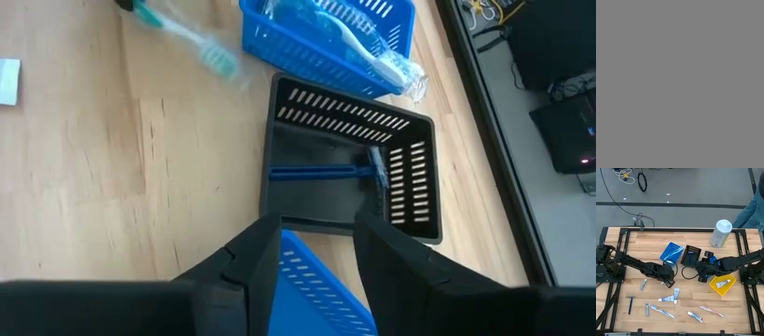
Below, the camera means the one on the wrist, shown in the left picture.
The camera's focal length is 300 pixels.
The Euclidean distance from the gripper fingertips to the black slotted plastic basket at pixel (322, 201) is 6 inches.
